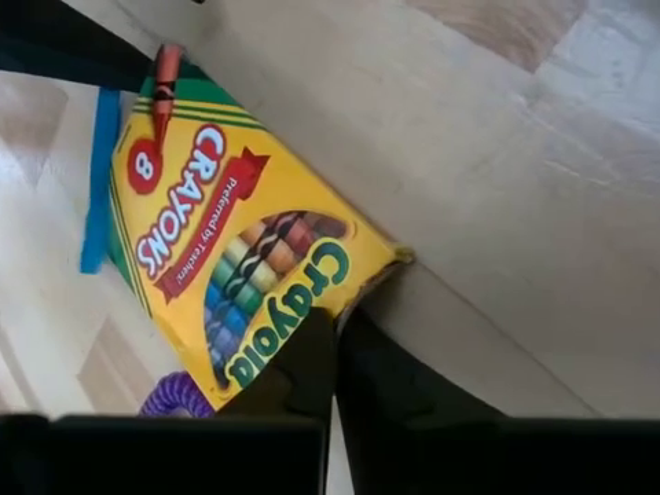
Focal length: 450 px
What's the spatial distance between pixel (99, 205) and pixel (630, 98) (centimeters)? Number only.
15.5

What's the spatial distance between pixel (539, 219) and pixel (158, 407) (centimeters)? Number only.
12.8

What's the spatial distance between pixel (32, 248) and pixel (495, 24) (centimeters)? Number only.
20.2

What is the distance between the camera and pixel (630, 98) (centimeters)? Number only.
8.6

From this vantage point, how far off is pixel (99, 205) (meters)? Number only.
0.156

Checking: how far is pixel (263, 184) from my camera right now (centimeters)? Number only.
11.4

